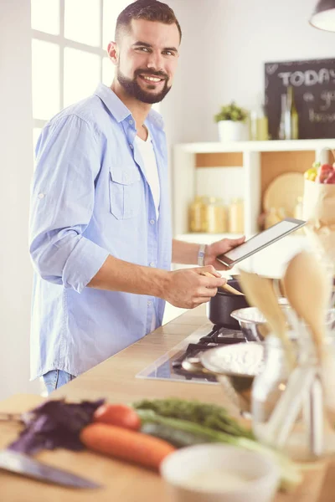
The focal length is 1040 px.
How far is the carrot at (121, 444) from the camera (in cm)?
146.1
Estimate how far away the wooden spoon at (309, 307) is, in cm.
153.7
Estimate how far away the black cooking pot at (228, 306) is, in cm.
223.0
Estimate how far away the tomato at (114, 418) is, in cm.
154.5
